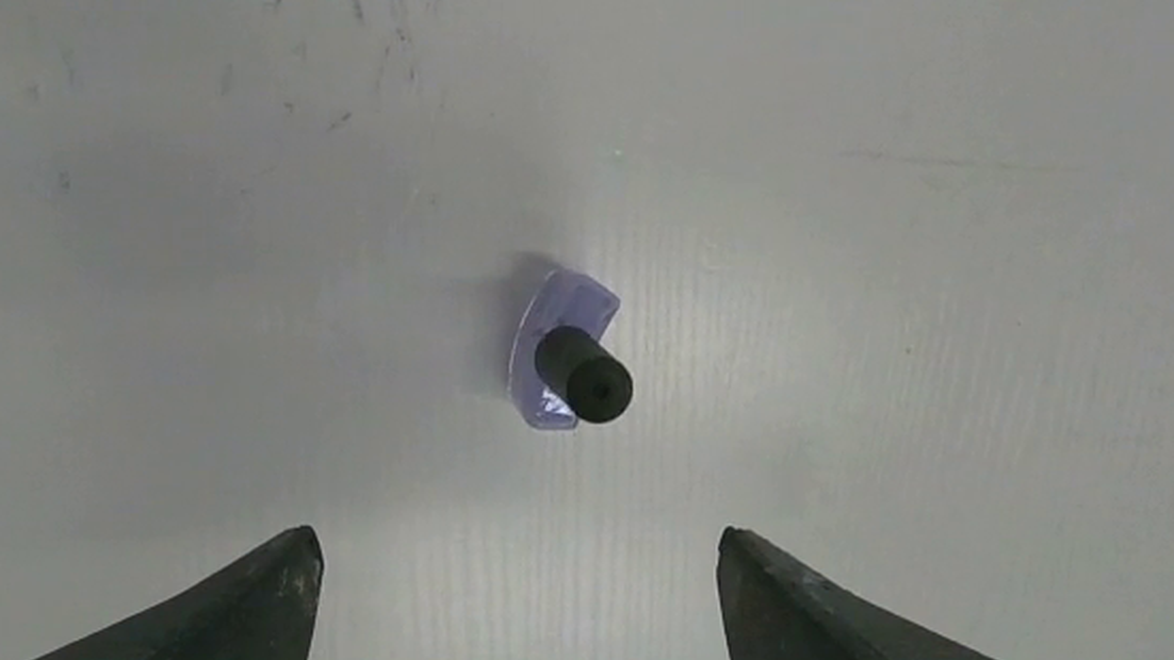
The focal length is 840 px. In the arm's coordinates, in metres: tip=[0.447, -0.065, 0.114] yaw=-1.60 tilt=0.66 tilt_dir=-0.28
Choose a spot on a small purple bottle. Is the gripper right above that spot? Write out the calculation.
Small purple bottle: pixel (567, 382)
Going straight down, the gripper lands at: (458, 425)
Gap right in the picture ~ 0.015 m
Gap up in the picture ~ 0.024 m
Picture right, in the arm's axes = (cos(yaw), sin(yaw)) = (cos(-1.60), sin(-1.60)) = (-0.029, -1.000)
Picture up, in the arm's axes = (-sin(yaw), cos(yaw)) = (1.000, -0.029)
Move = gap right * picture right + gap up * picture up = 0.015 * (-0.029, -1.000) + 0.024 * (1.000, -0.029) = (0.024, -0.016) m
Goal = tip + move = (0.447, -0.065) + (0.024, -0.016) = (0.471, -0.081) m
Length of the move = sqrt(0.024**2 + (-0.016)**2) = 0.029 m
Lined up (within 0.02 m)? 0.029 >= 0.02, so no
